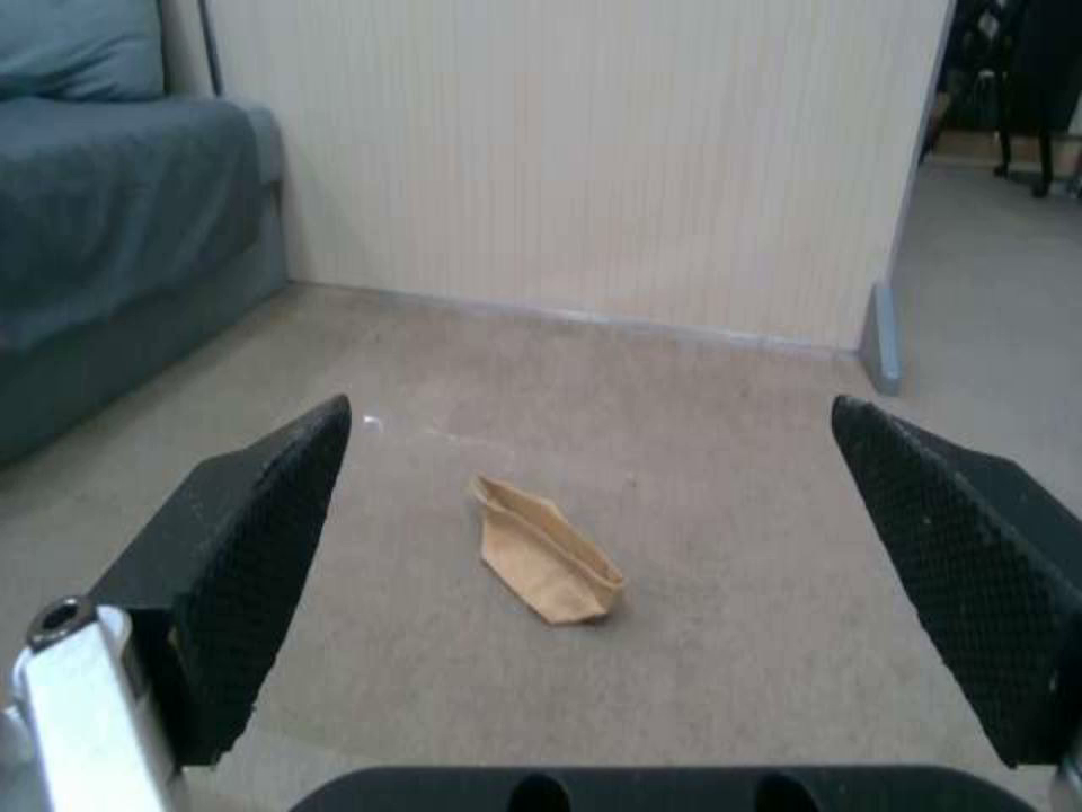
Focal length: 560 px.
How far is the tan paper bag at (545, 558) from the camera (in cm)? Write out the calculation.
Actual size ≈ 20.5 cm
Endpoints: (471, 485), (603, 616)
Apparent size = √((603 − 471)² + (616 − 485)²) = 186 px
Depth = focal length × actual size / apparent size = 560 × 20.5 / 186 = 61.7 cm
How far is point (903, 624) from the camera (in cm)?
56.4
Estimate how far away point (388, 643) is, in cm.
51.4
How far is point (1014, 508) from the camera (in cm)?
8.2
